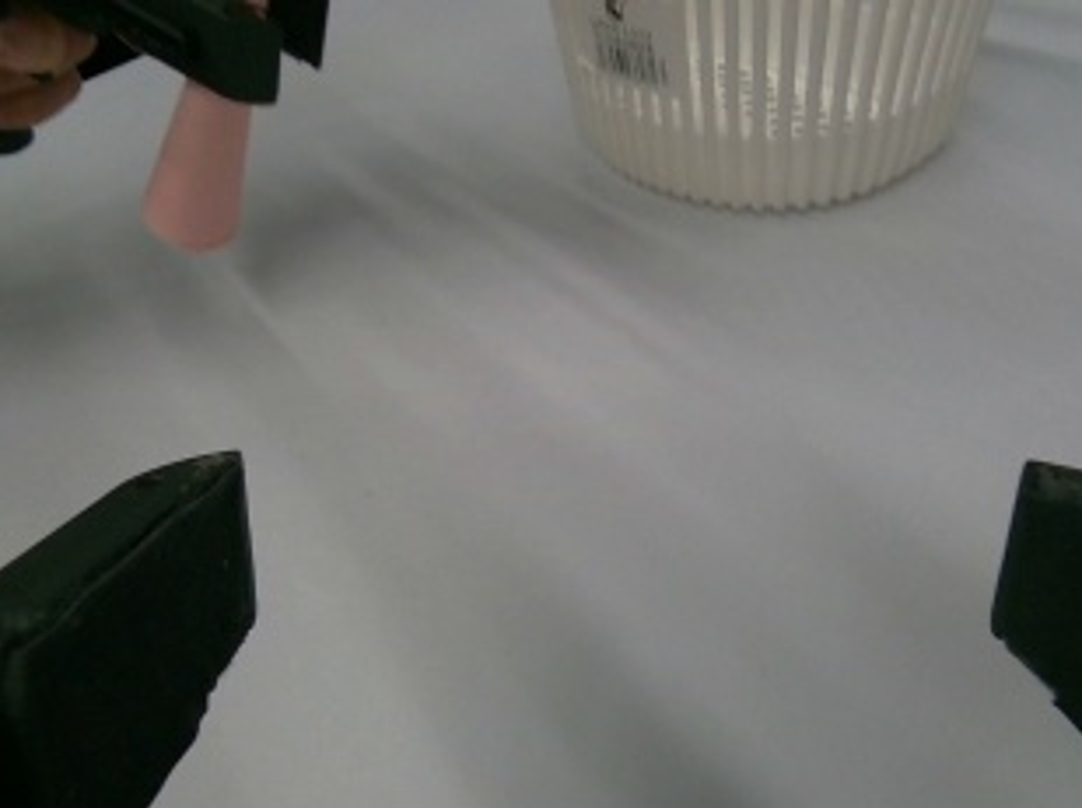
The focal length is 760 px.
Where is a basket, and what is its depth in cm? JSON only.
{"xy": [775, 89], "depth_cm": 22.6}
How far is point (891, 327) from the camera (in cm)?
22.4
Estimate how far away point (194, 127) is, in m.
0.224
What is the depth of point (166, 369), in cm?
27.6
